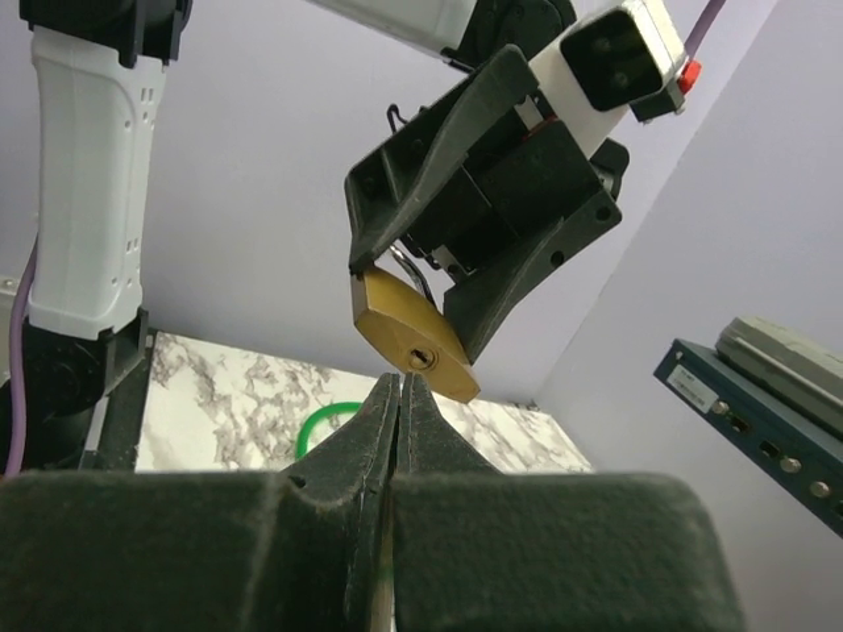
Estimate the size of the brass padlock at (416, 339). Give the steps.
Actual size: about 6.7 cm
Edges: (354, 277), (474, 397)
Apparent size = sqrt((474 - 354)^2 + (397 - 277)^2) = 170 px
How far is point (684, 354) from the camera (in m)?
0.485
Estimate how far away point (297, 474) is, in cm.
7.7
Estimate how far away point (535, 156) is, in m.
0.251
